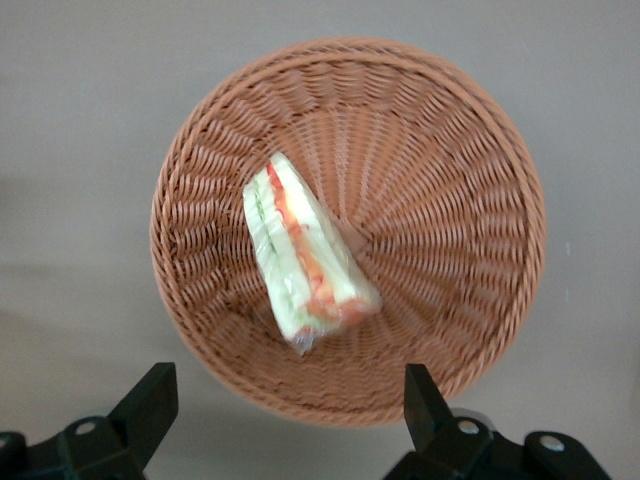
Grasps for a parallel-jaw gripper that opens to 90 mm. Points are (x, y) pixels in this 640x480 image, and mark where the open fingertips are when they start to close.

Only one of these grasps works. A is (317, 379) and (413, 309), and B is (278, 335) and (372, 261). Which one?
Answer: B

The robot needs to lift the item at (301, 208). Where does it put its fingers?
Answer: [[260, 294], [340, 234]]

